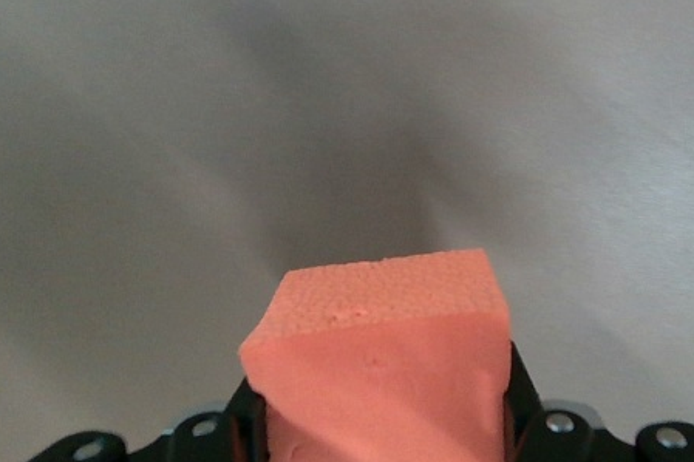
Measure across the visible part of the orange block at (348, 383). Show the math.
Physical span ≈ 5.6 cm
Opposite edges: (251, 383), (507, 383)
Span in the image = 507 - 251 = 256 px
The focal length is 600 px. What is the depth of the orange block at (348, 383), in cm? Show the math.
Depth = focal length · physical span / span in the image = 600 · 5.6 / 256 = 13.1 cm
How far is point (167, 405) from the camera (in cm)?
27.3
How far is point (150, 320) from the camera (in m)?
0.270
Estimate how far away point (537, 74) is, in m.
0.236
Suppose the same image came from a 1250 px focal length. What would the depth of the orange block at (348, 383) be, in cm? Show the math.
Depth = focal length · physical span / span in the image = 1250 · 5.6 / 256 = 27.3 cm
